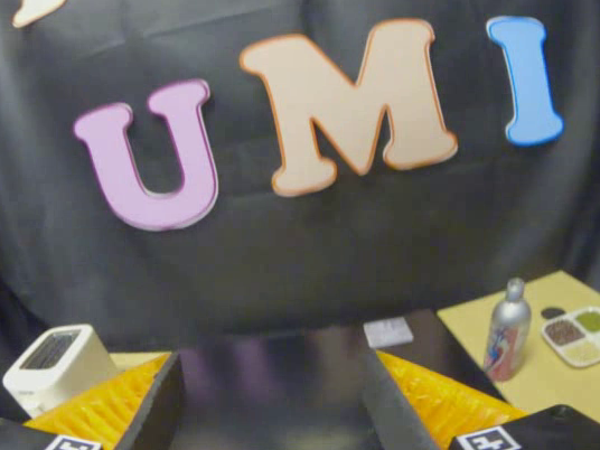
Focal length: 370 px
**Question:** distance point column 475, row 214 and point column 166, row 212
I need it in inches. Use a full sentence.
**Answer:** Point column 475, row 214 and point column 166, row 212 sit about 25.1 inches from each other.

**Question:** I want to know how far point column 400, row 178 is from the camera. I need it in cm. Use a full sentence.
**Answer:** From where the picture was taken, point column 400, row 178 is about 68.6 centimeters away.

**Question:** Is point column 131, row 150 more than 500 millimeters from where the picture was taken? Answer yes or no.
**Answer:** yes

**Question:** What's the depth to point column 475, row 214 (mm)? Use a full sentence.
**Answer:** Measured from the camera, point column 475, row 214 is 717 millimeters away.

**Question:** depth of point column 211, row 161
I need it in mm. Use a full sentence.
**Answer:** The camera is separated from point column 211, row 161 by 660 millimeters.

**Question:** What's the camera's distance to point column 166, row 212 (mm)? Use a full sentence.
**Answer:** From the lens, point column 166, row 212 is about 691 millimeters away.

